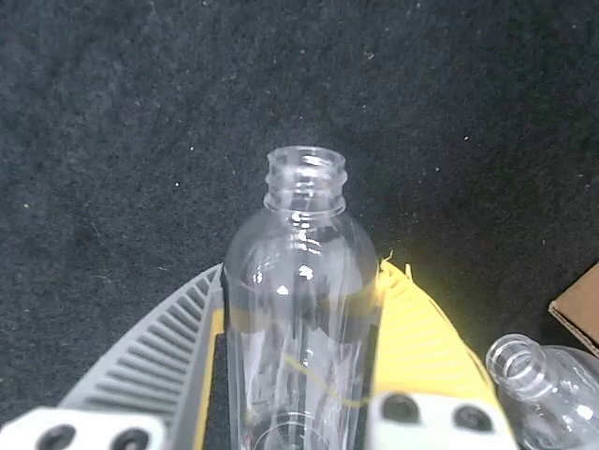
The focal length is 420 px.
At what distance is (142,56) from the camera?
12.1 cm

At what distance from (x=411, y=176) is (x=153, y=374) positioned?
0.314ft

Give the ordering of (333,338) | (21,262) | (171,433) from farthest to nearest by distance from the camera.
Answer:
1. (21,262)
2. (333,338)
3. (171,433)

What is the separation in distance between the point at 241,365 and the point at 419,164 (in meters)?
0.082

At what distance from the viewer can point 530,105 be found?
132 mm

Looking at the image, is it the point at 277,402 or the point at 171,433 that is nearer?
the point at 171,433

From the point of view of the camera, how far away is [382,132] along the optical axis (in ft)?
0.434

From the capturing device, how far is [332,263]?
109 millimetres

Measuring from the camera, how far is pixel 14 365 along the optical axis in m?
0.156

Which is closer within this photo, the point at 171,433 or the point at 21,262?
the point at 171,433

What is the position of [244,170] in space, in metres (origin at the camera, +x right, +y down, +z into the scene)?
(-0.014, -0.016, 0.134)

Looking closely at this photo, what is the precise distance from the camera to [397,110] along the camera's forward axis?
0.427ft

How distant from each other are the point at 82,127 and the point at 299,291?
81mm

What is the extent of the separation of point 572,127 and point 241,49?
0.106 meters

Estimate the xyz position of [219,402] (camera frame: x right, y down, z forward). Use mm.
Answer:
(-27, 71, 166)

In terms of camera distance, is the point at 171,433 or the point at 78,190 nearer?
the point at 171,433

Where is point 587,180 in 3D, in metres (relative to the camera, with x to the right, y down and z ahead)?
(0.099, -0.013, 0.142)

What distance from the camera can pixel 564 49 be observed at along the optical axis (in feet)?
0.416

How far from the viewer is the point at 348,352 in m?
0.113

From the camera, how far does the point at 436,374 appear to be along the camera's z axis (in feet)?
0.285

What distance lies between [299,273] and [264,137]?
0.046 m

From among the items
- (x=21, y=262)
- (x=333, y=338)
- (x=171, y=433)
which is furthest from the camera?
(x=21, y=262)

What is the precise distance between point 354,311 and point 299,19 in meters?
0.082
